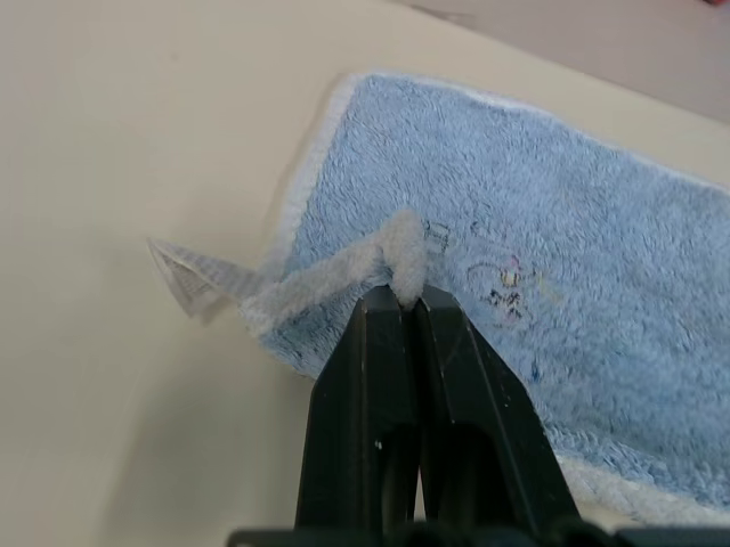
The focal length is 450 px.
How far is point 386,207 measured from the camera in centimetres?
14.6

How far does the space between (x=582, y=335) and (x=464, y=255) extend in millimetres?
41

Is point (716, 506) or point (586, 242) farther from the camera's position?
point (586, 242)

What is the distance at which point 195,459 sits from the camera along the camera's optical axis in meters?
0.114

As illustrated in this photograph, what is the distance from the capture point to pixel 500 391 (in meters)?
0.066

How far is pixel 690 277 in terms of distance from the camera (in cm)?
15.5

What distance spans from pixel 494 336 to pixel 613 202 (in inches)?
3.26

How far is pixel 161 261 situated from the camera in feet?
0.441

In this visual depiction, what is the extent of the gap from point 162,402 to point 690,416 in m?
0.146

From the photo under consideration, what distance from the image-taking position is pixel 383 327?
7.4 centimetres

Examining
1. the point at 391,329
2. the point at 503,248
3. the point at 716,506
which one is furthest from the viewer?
the point at 503,248

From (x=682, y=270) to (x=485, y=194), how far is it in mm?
76

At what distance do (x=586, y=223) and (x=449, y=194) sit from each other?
51 mm

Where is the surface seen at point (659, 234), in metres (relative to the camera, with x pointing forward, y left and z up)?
(0.164, -0.109, 0.016)

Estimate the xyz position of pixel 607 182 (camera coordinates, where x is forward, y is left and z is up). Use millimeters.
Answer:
(172, -94, 37)

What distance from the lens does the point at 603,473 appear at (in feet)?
0.336

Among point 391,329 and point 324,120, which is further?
point 324,120

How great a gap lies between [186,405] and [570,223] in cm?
13.5

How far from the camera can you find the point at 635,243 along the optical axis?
0.518 ft

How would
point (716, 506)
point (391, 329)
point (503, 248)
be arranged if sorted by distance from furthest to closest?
point (503, 248) > point (716, 506) > point (391, 329)

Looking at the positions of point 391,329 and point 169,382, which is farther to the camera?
point 169,382

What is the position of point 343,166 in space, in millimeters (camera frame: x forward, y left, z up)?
(152, 7, 37)

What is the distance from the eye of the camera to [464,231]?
0.144 metres
